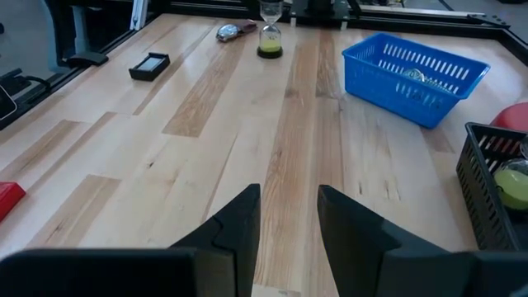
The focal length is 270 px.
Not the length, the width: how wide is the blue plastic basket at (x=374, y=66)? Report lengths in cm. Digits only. 14.1
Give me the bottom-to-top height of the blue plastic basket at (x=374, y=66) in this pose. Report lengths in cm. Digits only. 5.7
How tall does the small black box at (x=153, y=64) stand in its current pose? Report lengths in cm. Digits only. 1.5
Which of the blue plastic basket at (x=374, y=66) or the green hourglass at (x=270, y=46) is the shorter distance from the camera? blue plastic basket
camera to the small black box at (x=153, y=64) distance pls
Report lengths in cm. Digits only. 41.4
